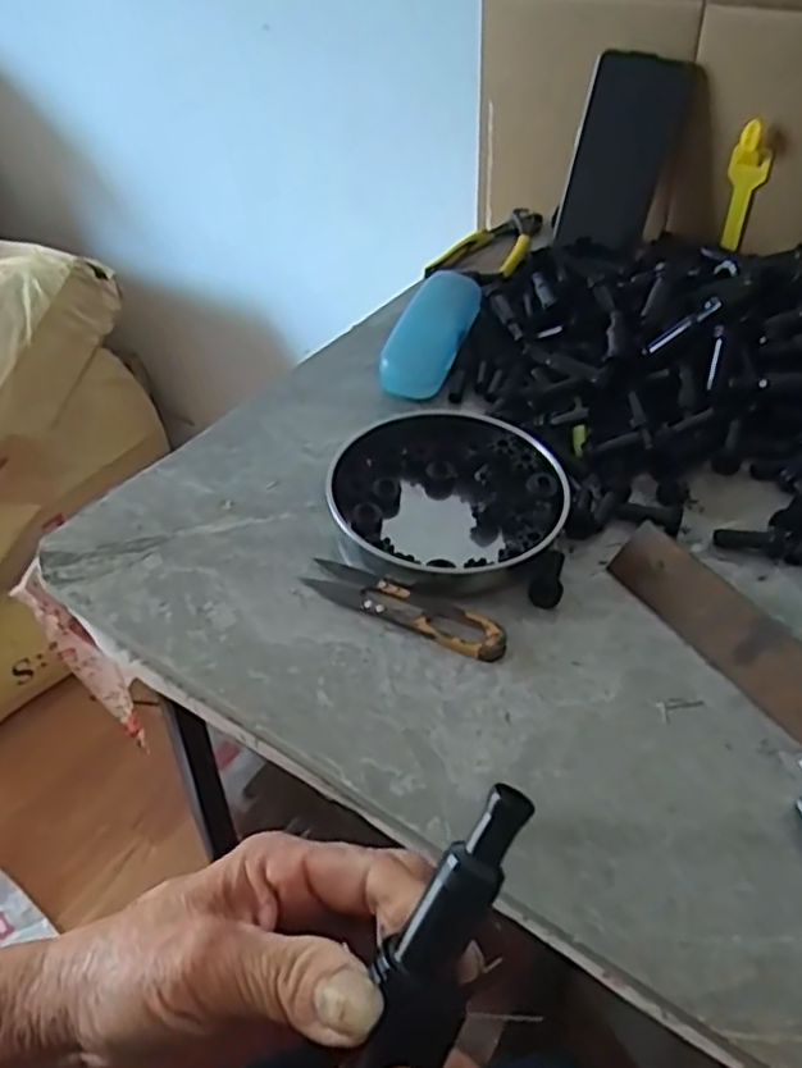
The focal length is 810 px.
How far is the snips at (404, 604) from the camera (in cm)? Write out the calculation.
Edge pixels: (305, 578), (502, 657)
Real size ≈ 11.5 cm
Size in the image = √((502 - 305)² + (657 - 578)²) = 212 px
Distance from the camera = focal length × real size / size in the image = 810 × 11.5 / 212 = 43.9 cm
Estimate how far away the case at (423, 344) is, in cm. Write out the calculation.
Edge pixels: (458, 272), (397, 397)
Real size ≈ 10.7 cm
Size in the image = √((458 - 397)² + (397 - 272)²) = 139 px
Distance from the camera = focal length × real size / size in the image = 810 × 10.7 / 139 = 62.4 cm
